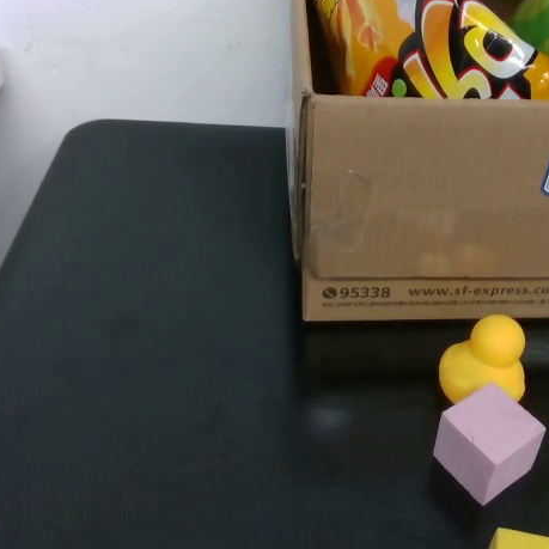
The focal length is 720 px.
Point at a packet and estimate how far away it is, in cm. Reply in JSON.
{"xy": [409, 35], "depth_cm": 38.2}
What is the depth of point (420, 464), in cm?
37.3
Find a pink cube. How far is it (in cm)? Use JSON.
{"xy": [489, 438], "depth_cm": 35.3}
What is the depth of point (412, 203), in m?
0.381
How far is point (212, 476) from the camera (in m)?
0.358
